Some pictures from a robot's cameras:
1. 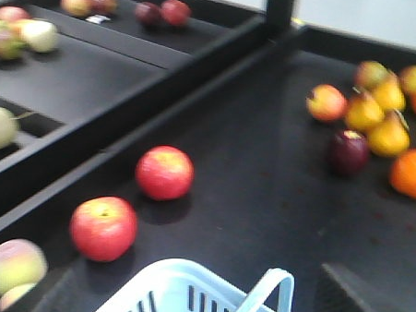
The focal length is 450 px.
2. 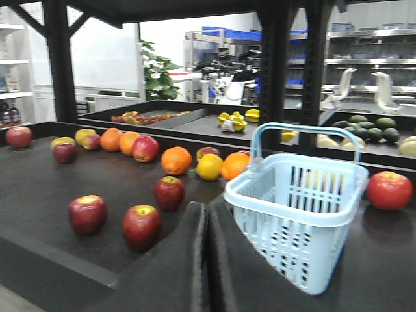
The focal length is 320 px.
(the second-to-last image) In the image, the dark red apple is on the right.
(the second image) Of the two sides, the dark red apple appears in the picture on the left.
